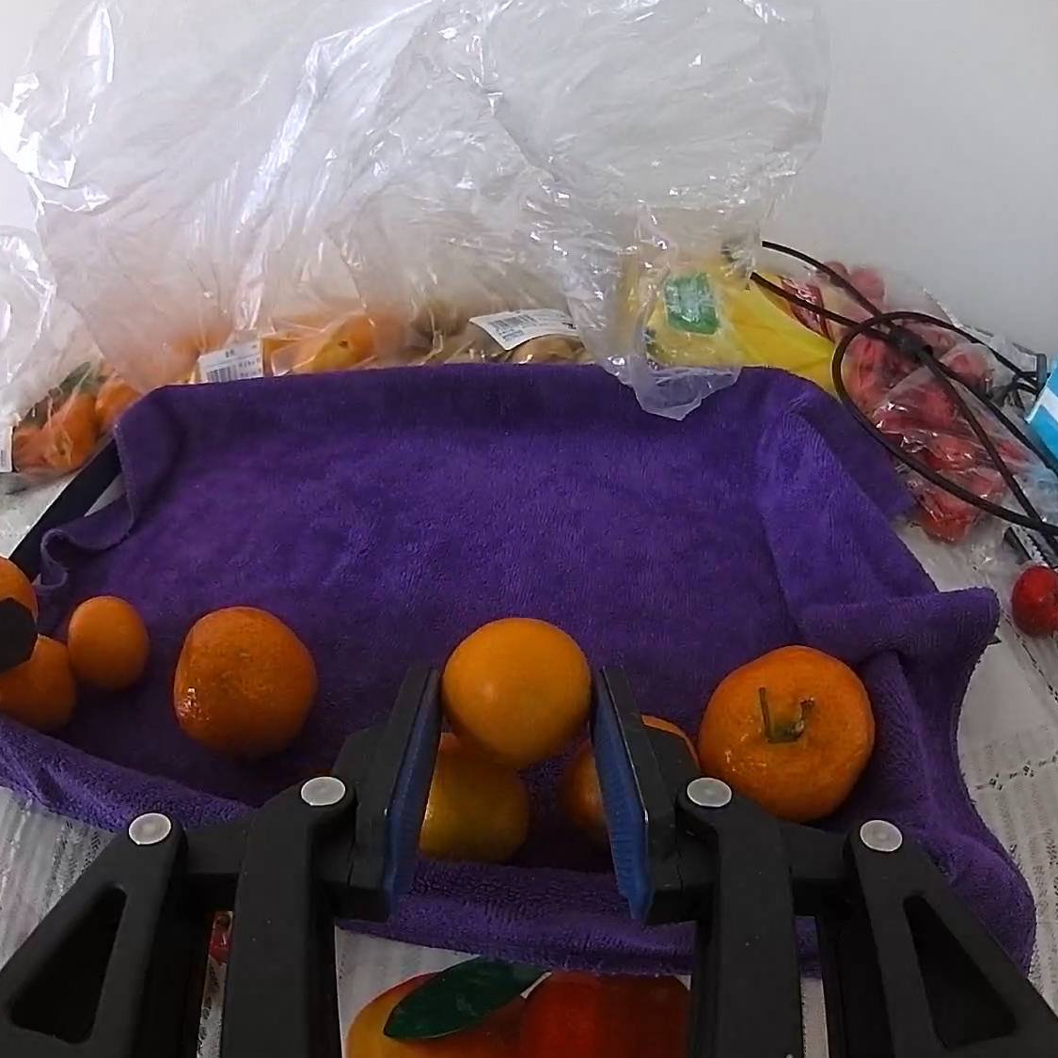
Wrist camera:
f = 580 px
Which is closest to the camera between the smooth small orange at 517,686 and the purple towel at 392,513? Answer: The smooth small orange
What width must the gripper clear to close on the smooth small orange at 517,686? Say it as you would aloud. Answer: Twenty-nine millimetres
